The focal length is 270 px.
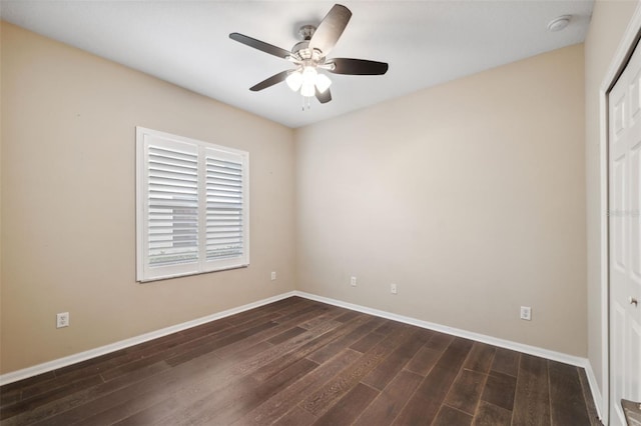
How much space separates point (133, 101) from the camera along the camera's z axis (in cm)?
286

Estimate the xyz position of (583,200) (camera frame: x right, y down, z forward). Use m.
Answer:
(2.28, -0.11, 2.37)

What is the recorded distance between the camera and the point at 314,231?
174 inches

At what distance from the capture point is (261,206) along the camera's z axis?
4.19 metres

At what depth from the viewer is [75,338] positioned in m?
2.47

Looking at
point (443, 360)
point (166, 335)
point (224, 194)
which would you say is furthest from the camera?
point (224, 194)

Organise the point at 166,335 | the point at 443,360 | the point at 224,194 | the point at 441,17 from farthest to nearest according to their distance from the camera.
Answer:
the point at 224,194, the point at 166,335, the point at 443,360, the point at 441,17

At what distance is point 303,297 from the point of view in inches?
177

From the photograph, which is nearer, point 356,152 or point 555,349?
point 555,349

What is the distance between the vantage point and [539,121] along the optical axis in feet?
8.43

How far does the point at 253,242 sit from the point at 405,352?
2.47 m

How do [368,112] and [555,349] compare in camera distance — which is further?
[368,112]

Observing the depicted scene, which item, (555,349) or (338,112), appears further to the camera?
(338,112)

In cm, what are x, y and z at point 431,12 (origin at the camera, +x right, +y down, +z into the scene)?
(84, -152, 207)

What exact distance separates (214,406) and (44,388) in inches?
54.2

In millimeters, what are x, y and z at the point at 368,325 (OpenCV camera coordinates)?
(580, 1374, 3332)

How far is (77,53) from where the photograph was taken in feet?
8.23

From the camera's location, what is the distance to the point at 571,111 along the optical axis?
2424mm

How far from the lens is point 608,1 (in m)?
1.62

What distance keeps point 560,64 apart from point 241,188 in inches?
147

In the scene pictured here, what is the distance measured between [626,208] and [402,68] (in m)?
2.18

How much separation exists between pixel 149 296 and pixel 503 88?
169 inches

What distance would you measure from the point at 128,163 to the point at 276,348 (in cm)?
243
